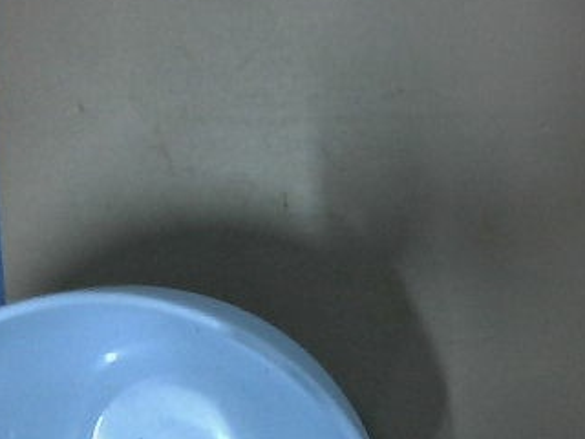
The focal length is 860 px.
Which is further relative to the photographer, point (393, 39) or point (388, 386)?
point (388, 386)

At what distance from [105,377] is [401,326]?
82mm

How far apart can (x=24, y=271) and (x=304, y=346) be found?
3.30 inches

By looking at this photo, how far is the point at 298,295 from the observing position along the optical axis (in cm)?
25.0

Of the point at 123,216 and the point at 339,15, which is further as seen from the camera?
the point at 123,216

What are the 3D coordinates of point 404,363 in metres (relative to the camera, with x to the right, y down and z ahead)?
(0.033, 0.042, 0.249)

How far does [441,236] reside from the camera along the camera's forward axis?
0.780 ft

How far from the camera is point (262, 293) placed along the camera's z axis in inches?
9.89

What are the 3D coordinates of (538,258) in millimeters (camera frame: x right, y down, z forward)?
(69, 11, 234)

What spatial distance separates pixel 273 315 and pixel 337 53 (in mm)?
78

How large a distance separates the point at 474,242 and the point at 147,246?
0.307ft

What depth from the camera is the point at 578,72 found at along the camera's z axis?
0.722 ft

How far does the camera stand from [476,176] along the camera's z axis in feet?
0.76

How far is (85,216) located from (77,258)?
0.043ft

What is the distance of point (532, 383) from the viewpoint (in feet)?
0.80

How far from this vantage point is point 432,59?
226 mm

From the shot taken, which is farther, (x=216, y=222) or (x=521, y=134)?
(x=216, y=222)

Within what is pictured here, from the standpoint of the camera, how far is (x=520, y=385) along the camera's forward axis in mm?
244

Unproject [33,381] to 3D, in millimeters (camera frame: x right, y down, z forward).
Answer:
(-66, 42, 234)

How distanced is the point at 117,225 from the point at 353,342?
75 mm

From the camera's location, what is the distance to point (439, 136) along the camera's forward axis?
9.09 inches
